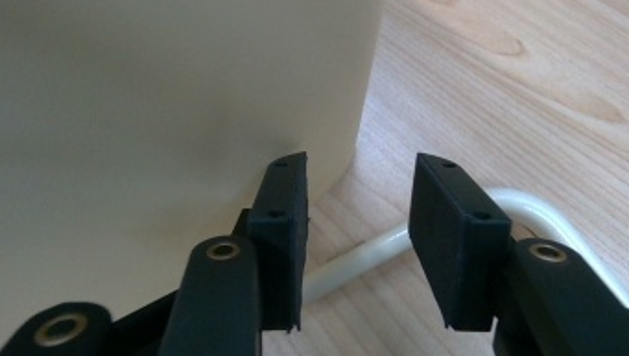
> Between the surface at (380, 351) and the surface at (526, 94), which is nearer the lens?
surface at (380, 351)
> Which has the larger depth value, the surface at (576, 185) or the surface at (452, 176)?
surface at (576, 185)
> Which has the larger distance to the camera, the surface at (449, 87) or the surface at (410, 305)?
surface at (449, 87)
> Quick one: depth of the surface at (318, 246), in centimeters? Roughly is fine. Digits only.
16
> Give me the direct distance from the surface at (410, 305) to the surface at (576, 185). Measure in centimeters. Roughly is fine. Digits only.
8
